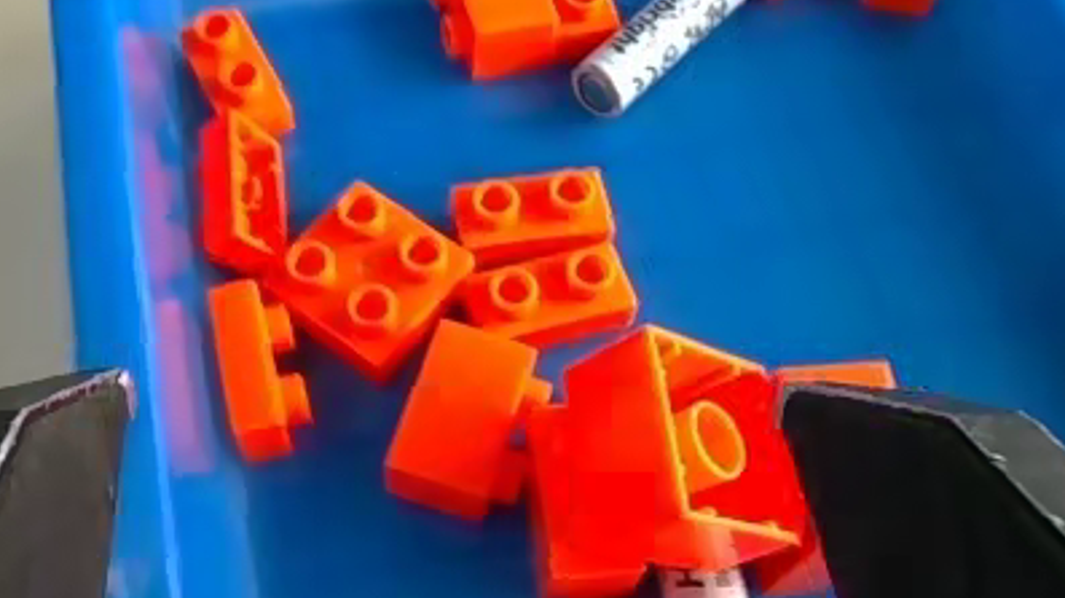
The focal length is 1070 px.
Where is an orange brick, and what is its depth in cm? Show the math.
Position in the image: (371, 277)
Edges: (307, 231), (434, 326)
Span in pixels = √((434 - 307)² + (326 - 231)²) = 159 px
Real span ≈ 3.1 cm
Distance from the camera = focal length × real span / span in pixels = 1070 × 3.1 / 159 = 20.9 cm
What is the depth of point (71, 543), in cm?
8.3
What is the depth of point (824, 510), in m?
0.095
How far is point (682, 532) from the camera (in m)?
0.148
